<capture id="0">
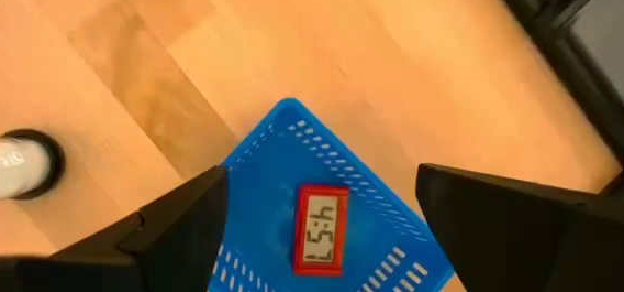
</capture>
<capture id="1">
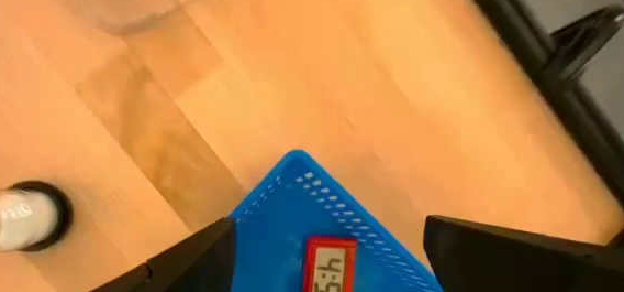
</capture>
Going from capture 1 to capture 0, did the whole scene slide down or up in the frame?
Up.
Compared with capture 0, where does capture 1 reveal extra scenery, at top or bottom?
Top.
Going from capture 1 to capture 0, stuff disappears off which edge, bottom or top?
Top.
